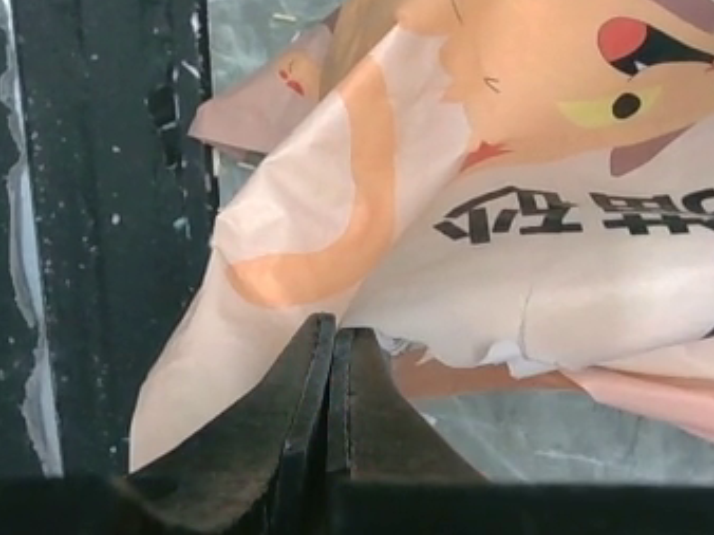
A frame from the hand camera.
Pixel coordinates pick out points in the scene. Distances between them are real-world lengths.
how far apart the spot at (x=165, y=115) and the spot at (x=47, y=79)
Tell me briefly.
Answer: I'd say 4.0 centimetres.
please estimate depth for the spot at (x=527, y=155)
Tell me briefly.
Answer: Looks like 18.3 centimetres.
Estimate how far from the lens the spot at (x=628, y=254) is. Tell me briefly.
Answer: About 15.4 centimetres.
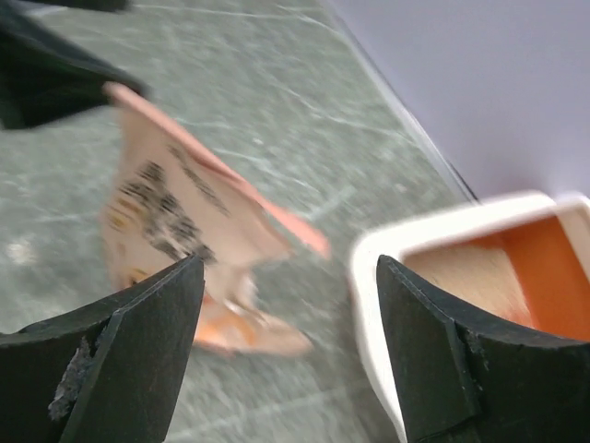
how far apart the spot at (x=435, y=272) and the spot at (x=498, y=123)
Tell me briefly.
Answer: I'd say 25.8 centimetres.
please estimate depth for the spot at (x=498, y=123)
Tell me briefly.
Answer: Looks like 57.2 centimetres.
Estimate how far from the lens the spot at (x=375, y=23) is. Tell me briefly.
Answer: About 67.5 centimetres.
